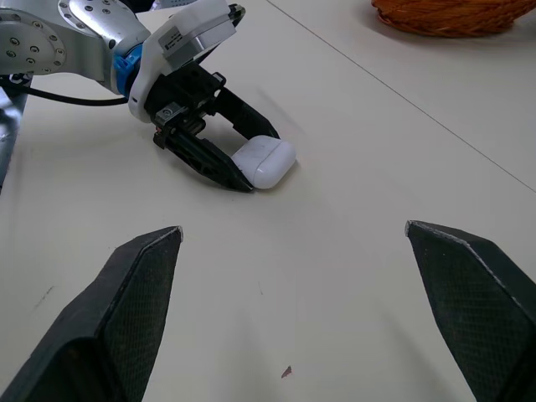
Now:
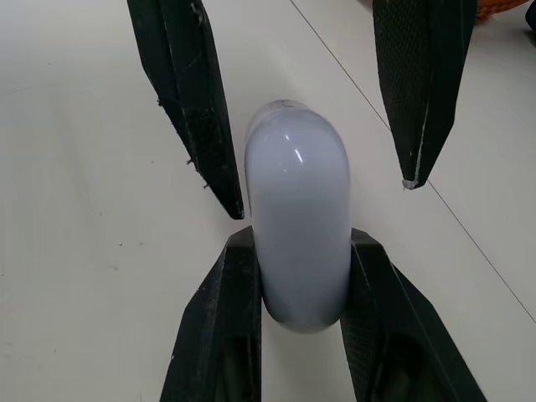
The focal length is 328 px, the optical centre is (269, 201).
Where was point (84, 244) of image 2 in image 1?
[206, 210]
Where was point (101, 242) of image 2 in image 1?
[217, 208]
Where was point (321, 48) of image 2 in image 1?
[360, 74]
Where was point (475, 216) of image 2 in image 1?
[517, 169]
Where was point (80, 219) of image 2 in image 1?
[202, 197]
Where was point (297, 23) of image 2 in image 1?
[339, 62]
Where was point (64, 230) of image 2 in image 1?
[193, 203]
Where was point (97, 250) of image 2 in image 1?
[215, 212]
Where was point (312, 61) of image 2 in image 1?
[354, 84]
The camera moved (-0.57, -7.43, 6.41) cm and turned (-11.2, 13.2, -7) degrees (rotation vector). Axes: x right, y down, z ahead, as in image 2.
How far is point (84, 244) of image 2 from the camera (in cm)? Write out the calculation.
In image 1: (206, 210)
Lens distortion: small
With the camera's turn undone = (206, 210) rotated by (11.2, -13.2, 7) degrees = (124, 130)
Disparity in y = 130 - 244 = -114 px
Pixels from centre = 130 - 201 = -71 px
Depth = (focal length × move down - pixels from centre × move ahead) / disparity = (328 × (-7.43) - (-71) × 6.41) / (-114) = (-2437.04 - (-455.11)) / (-114) = -1981.93 / (-114) = 17.4 cm
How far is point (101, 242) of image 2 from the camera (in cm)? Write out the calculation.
In image 1: (217, 208)
Lens distortion: small
With the camera's turn undone = (217, 208) rotated by (11.2, -13.2, 7) degrees = (137, 130)
Disparity in y = 130 - 242 = -112 px
Pixels from centre = 130 - 201 = -71 px
Depth = (focal length × move down - pixels from centre × move ahead) / disparity = (328 × (-7.43) - (-71) × 6.41) / (-112) = (-2437.04 - (-455.11)) / (-112) = -1981.93 / (-112) = 17.7 cm
